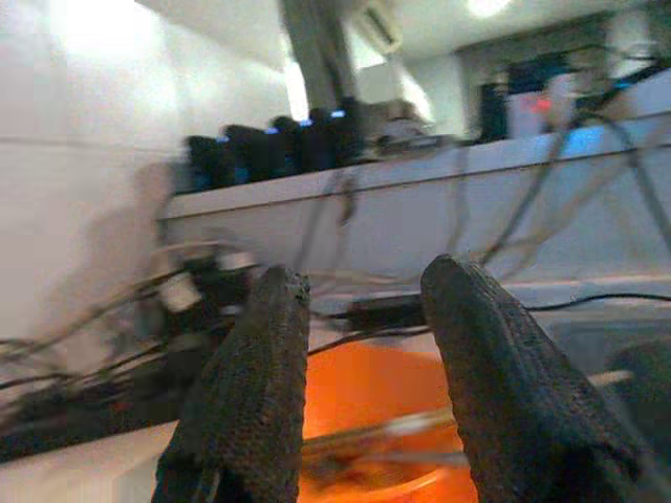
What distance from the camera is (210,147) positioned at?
2.546 feet

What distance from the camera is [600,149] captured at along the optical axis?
1.658ft

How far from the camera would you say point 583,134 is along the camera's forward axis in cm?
51.2

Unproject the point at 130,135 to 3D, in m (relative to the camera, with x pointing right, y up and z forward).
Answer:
(-0.371, 0.209, 0.747)

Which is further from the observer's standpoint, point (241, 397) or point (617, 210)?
point (617, 210)

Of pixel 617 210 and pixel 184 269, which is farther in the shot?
pixel 184 269

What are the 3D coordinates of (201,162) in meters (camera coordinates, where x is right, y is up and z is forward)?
(-0.254, 0.166, 0.778)

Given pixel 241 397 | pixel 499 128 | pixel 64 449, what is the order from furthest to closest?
pixel 499 128 > pixel 64 449 > pixel 241 397

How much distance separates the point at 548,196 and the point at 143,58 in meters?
0.75

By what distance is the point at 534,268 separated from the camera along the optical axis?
57.2 centimetres

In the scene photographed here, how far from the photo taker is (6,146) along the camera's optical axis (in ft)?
1.84

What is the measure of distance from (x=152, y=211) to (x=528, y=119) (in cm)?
64.2

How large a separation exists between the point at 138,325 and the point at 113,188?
233 mm

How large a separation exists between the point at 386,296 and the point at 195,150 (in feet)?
1.45

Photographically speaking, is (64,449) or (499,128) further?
(499,128)

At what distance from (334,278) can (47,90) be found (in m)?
0.51

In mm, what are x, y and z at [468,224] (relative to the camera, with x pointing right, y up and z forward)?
(175, 39, 580)

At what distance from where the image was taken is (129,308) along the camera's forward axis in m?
0.69

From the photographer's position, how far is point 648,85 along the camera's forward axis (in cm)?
47.1

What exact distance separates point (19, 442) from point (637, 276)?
717 millimetres

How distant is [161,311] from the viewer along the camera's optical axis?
0.63m

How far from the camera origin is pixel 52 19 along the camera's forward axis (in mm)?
642

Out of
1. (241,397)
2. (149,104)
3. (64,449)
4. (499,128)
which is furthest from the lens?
(149,104)
